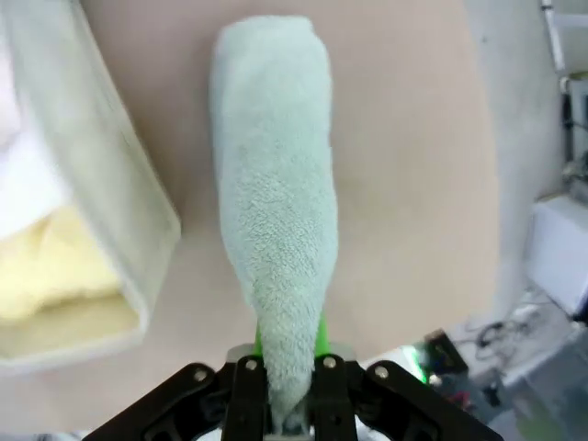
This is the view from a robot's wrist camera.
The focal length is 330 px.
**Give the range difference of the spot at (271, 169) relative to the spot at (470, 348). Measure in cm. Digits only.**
-185.7

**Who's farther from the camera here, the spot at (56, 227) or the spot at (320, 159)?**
spot at (56, 227)

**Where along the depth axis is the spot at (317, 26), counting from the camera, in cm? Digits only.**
25.0

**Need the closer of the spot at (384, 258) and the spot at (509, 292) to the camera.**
spot at (384, 258)

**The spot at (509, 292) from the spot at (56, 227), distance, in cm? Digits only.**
229.2

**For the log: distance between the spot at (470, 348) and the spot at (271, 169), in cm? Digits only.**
239.9

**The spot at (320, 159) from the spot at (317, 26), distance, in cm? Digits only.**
16.9

